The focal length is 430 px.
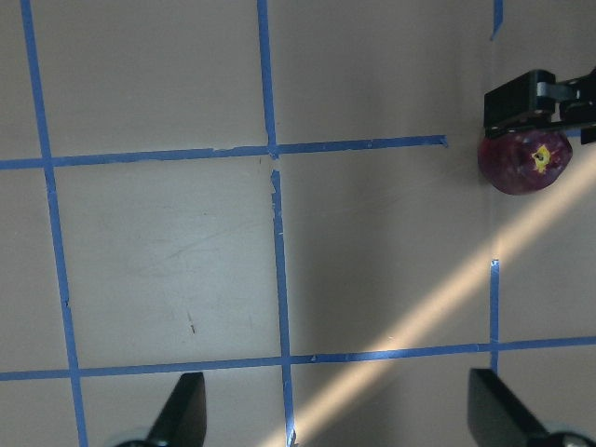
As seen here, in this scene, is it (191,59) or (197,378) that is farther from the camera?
(191,59)

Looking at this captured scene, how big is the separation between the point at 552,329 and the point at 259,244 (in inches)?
13.82

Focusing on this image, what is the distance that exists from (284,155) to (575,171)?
320 mm

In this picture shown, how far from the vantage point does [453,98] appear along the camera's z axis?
45.8 cm

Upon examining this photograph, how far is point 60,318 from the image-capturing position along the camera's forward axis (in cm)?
48.3

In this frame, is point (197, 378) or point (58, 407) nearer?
point (197, 378)

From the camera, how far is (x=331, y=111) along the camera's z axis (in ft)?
1.50

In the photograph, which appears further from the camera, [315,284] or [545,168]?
[315,284]

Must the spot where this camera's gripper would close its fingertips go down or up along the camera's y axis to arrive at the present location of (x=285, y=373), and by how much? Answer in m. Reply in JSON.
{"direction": "down", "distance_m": 0.114}

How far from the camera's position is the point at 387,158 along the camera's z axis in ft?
1.53

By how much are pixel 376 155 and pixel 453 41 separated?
0.462ft

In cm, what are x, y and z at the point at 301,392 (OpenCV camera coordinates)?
(0.1, 19.4, 50.1)

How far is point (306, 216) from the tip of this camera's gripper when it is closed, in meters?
0.32

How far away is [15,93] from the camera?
447mm

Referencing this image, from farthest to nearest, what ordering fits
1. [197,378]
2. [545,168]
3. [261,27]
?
1. [261,27]
2. [545,168]
3. [197,378]

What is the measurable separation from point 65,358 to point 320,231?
324 millimetres

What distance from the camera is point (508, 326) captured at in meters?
0.49

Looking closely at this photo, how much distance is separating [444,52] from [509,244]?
22.0 centimetres

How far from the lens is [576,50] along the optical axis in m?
0.45

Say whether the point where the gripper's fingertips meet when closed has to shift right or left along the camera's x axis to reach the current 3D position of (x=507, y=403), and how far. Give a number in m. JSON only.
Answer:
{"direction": "right", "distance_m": 0.045}

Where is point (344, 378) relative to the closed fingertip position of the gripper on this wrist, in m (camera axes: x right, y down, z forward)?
(0.038, 0.120, 0.340)

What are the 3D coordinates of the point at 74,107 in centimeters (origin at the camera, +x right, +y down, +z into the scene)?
(-23.6, -12.3, 45.0)

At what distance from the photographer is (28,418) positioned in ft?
1.64

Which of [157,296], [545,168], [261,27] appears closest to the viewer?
[545,168]

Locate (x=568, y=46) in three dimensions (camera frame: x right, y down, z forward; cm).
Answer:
(28.2, -18.9, 45.2)

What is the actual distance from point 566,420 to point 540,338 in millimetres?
112

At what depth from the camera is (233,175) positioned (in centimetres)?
46.4
